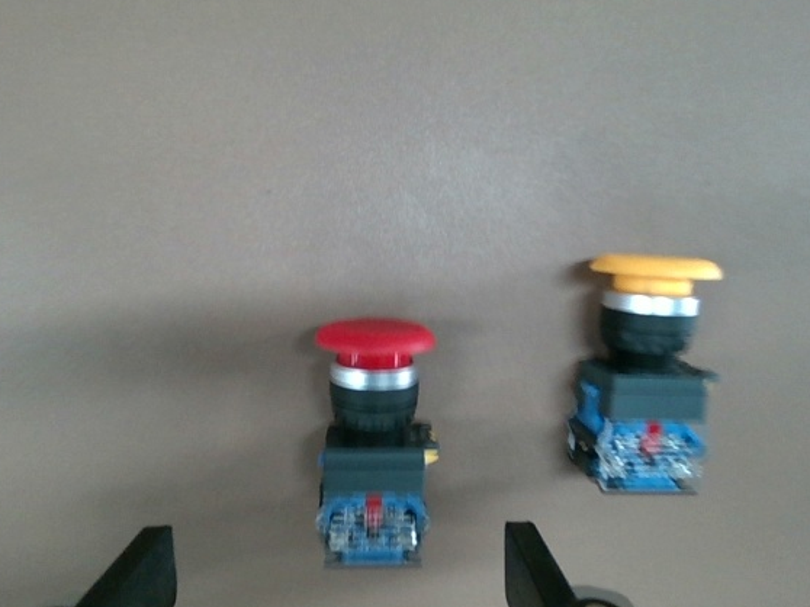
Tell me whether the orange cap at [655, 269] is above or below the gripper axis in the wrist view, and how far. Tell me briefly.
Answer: About 7.7 centimetres up.
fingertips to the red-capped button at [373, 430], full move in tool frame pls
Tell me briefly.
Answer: 1.0 centimetres to the right, 2.5 centimetres up and 1.8 centimetres forward to get there.
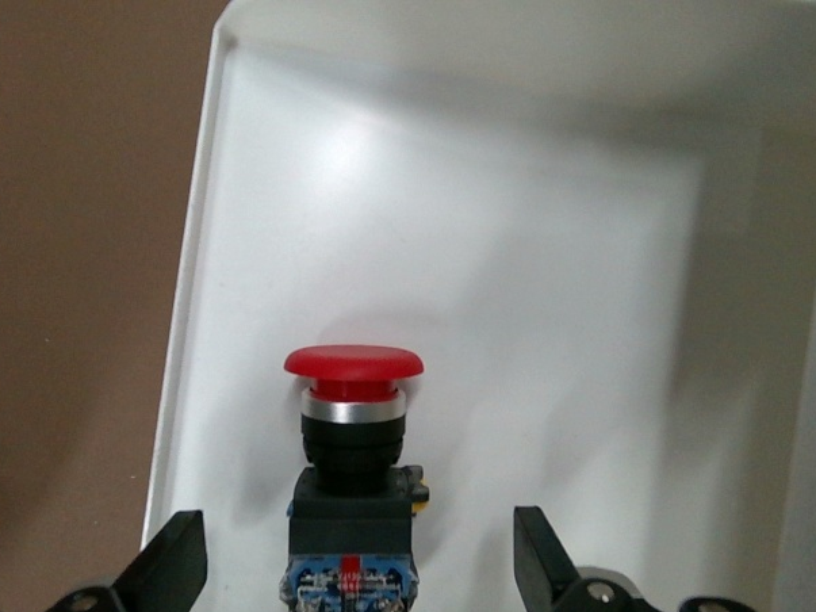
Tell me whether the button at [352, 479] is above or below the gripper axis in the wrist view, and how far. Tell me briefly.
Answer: About 2.3 centimetres up.
